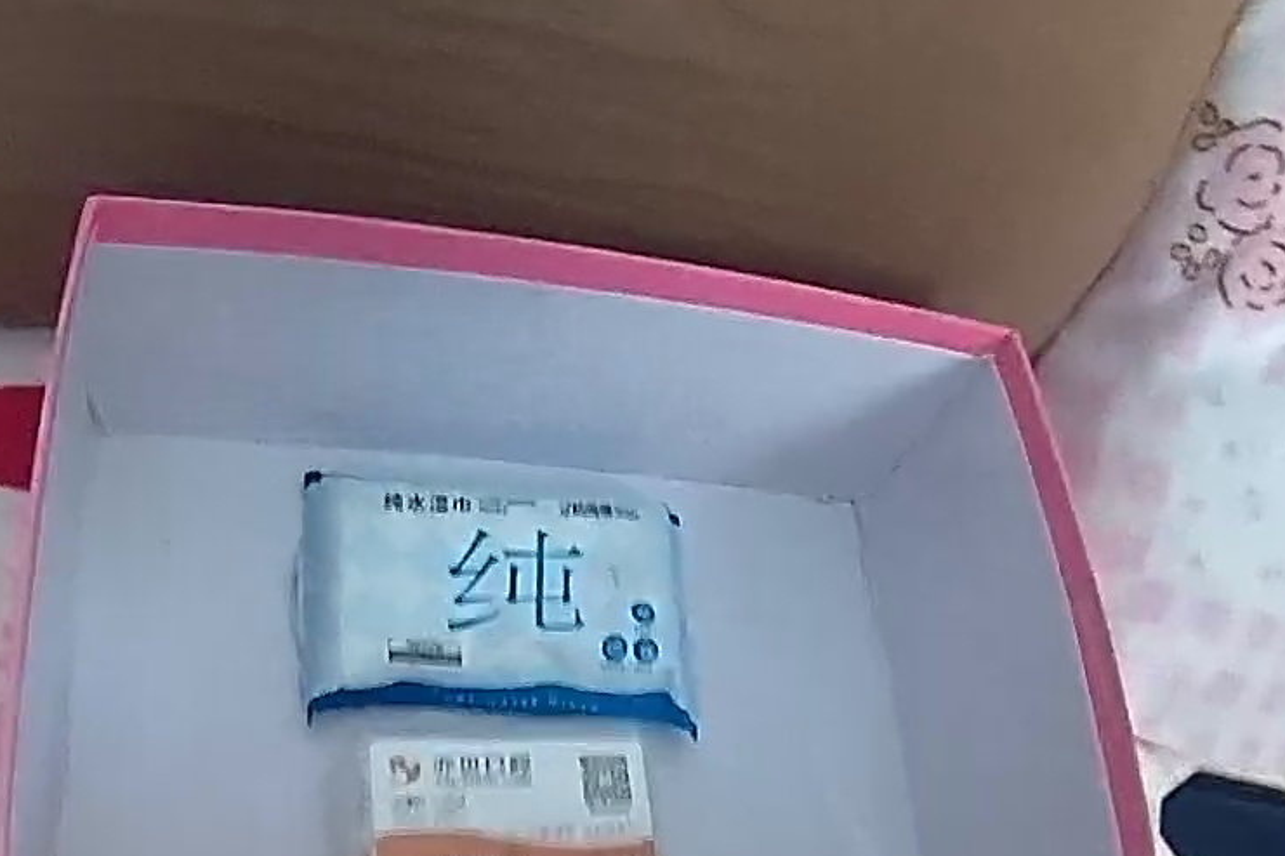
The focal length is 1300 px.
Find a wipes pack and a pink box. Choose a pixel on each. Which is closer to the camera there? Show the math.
Wipes pack: at (499, 613), depth ≈ 38.6 cm
Pink box: at (1084, 610), depth ≈ 34.0 cm
Depths: 34.0 < 38.6
Answer: pink box
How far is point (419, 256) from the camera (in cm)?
33.9
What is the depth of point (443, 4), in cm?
32.6
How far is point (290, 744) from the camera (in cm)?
37.4
